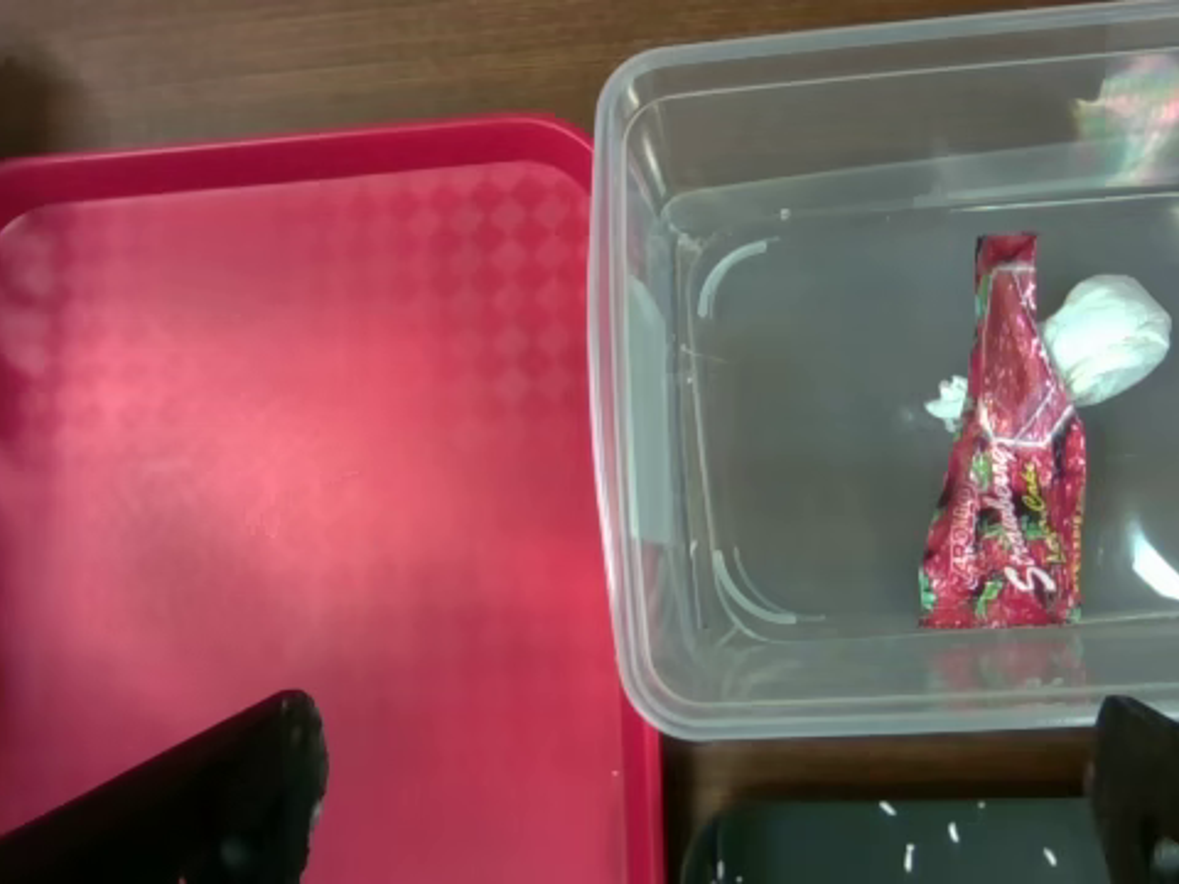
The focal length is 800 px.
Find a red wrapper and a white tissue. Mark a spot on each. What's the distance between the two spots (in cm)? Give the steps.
Red wrapper: at (1003, 548), depth ≈ 27.0 cm
White tissue: at (1108, 330), depth ≈ 26.8 cm
Difference in the image plane ≈ 8.2 cm
Depth difference = 27.0 − 26.8 = 0.2 cm
Straight-line distance = √(difference in the image plane² + depth difference²) = √(8.2² + 0.2²) = 8.2 cm
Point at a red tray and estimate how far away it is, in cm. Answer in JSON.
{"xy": [261, 504], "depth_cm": 31.2}
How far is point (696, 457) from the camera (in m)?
0.305
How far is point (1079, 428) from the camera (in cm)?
26.4
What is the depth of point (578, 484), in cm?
30.5
